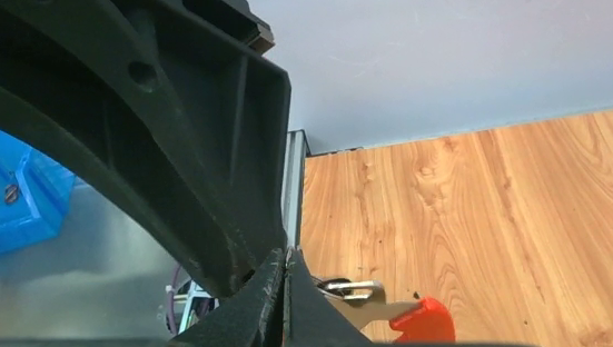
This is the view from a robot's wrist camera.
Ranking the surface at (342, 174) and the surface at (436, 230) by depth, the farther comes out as the surface at (342, 174).
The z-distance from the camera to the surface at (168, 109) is 14cm.
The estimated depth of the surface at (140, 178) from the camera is 17cm.
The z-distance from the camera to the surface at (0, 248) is 69cm.
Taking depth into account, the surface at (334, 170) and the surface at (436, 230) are 18cm apart.
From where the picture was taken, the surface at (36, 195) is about 68cm away.
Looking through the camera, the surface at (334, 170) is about 67cm away.
